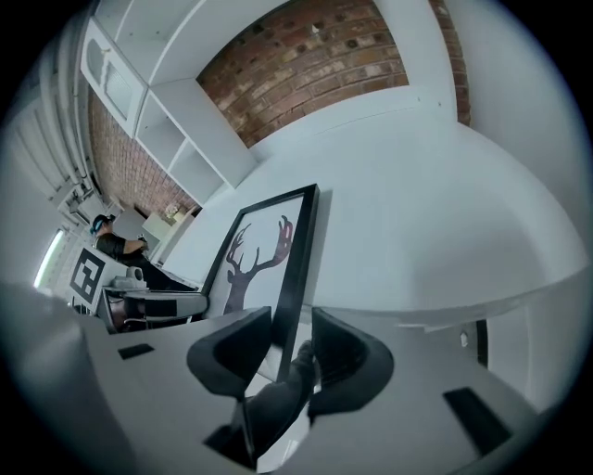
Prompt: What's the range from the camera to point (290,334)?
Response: around 9.7 centimeters

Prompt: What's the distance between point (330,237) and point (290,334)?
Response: around 10.2 centimeters

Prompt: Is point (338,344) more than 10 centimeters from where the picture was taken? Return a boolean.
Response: false

